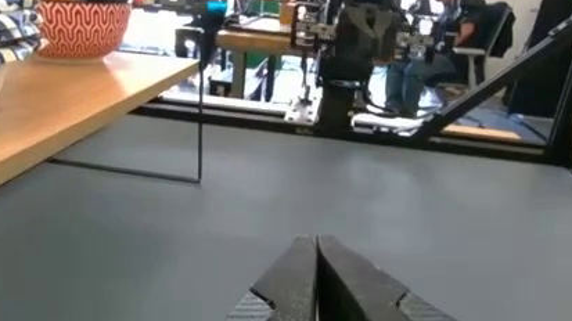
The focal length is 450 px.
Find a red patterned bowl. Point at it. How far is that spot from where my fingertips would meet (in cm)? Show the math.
Where the fingertips would meet: at (314, 256), depth ~ 11.0 cm
Red patterned bowl: at (85, 26), depth ~ 40.1 cm
Ahead = object depth - fingertip depth = 40.1 - 11.0 = 29.1 cm
Right of the fingertips ~ -17.9 cm
Down from the fingertips ~ -15.5 cm
Distance = sqrt(ahead**2 + right**2 + down**2) = sqrt(29.1**2 + (-17.9)**2 + (-15.5)**2) = 37.5 cm
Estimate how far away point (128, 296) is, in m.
0.356
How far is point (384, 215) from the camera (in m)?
0.522
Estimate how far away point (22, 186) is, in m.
0.515
